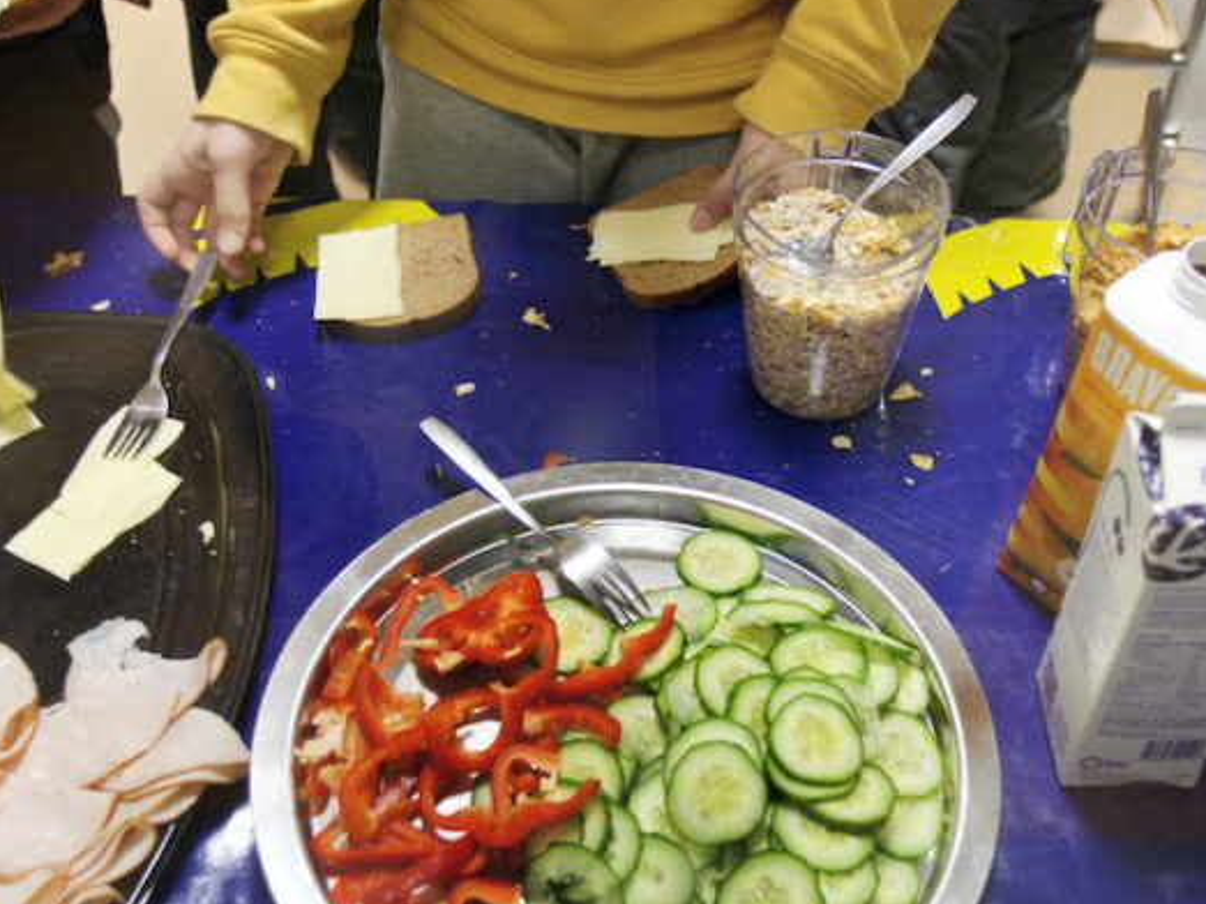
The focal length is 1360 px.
Depth-wise, the silver fork at (566,547) or the juice carton at (1184,584): which comes first? Answer: the juice carton
Depth-wise, the point at (593,61) or the glass of muesli at (831,266): which comes first? Answer: the glass of muesli at (831,266)
Depth-wise, the point at (665,284) or the point at (983,607): which comes first? Answer: the point at (983,607)
The glass of muesli at (831,266) to the point at (593,61), how far? Answer: 28.5 centimetres
what is distance of the point at (951,455) to the camera Answer: 86.9 centimetres
What is the true 3D distance from the point at (983,607) to the juice carton at (1184,584)? Answer: 21.2 centimetres
Checking: how far is the point at (951,455) from the silver fork at (566,547)? Answer: 26.8 centimetres
